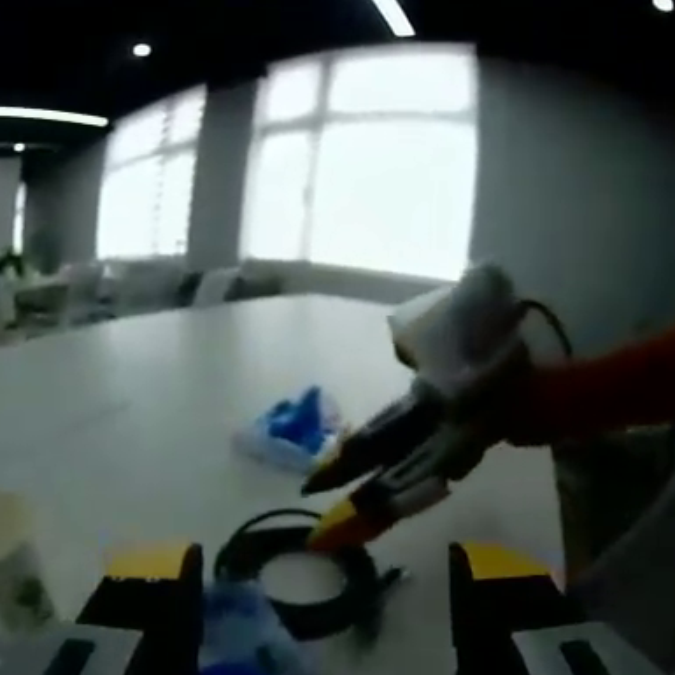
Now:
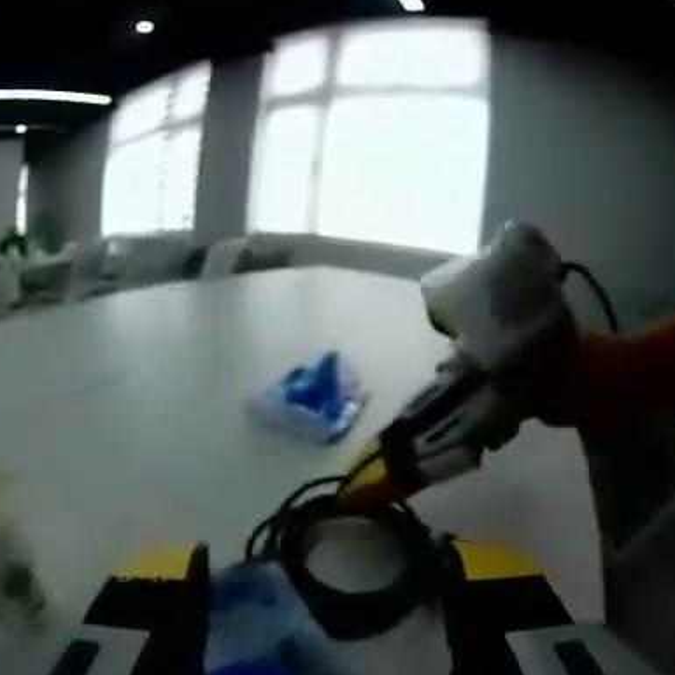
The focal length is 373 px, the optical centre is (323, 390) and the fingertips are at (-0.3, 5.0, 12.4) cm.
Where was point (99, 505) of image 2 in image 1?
[99, 527]
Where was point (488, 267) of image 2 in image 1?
[451, 305]
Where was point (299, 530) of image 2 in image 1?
[277, 552]
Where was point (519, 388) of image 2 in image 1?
[482, 416]
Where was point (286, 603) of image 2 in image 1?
[263, 614]
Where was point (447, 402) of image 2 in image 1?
[412, 432]
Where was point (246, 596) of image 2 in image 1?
[230, 607]
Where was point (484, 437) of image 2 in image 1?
[451, 466]
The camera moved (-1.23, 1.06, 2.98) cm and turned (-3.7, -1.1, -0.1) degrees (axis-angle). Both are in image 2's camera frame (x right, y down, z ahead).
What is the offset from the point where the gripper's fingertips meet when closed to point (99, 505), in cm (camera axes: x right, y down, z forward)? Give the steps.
Match in image 1: (99, 527)
Lens distortion: too large to triangulate
Depth by eye ≈ 23.3 cm
Right of the camera ≈ -16.8 cm
Down from the camera ≈ 8.7 cm
From the fingertips = (right, down, depth) - fingertips = (-16.8, 8.7, 23.3) - (-0.3, 5.0, 12.4) = (-16.5, 3.7, 10.9) cm
Between the fingers? no
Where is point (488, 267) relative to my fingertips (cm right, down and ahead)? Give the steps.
Match in image 1: (451, 305)
Lens distortion: too large to triangulate
Depth by eye ≈ 16.6 cm
Right of the camera ≈ 8.2 cm
Down from the camera ≈ -6.1 cm
From the fingertips = (right, down, depth) - fingertips = (8.2, -6.1, 16.6) - (-0.3, 5.0, 12.4) = (8.5, -11.1, 4.2) cm
Between the fingers? no
